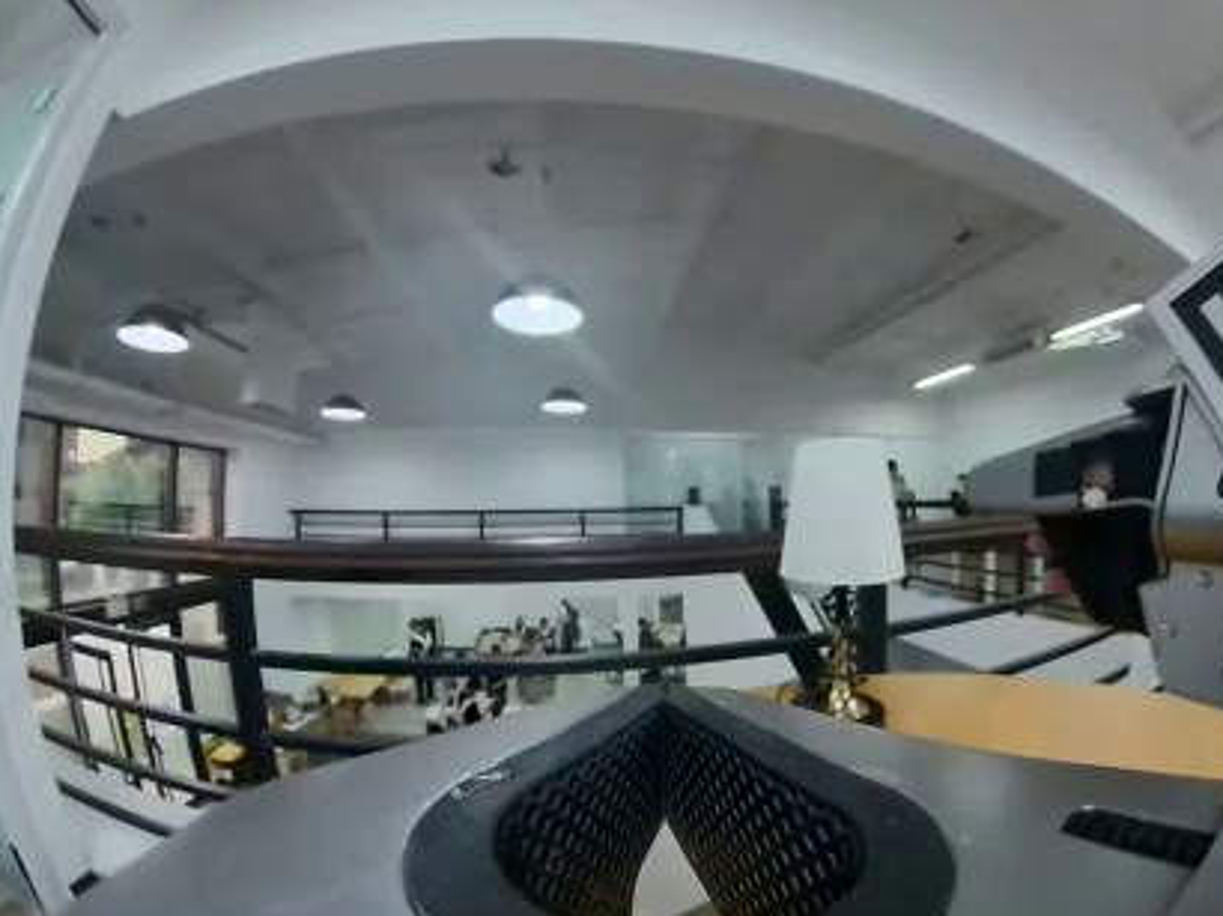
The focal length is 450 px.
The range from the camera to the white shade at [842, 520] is 0.51 metres.
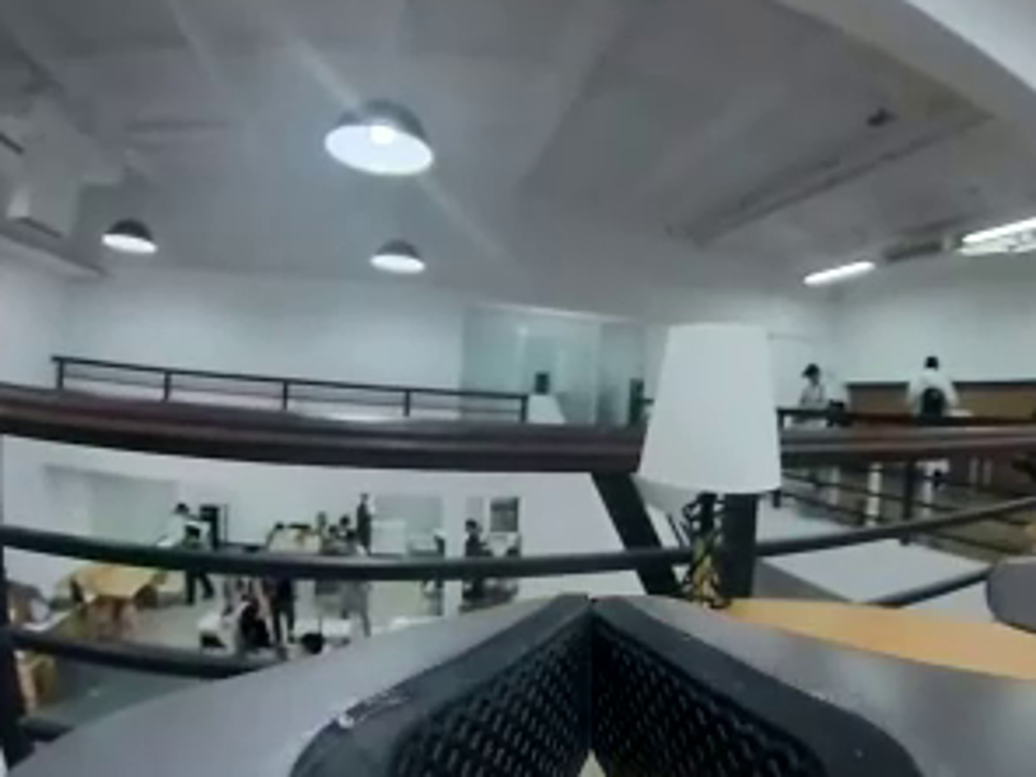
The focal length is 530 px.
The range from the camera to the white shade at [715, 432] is 0.53 metres.
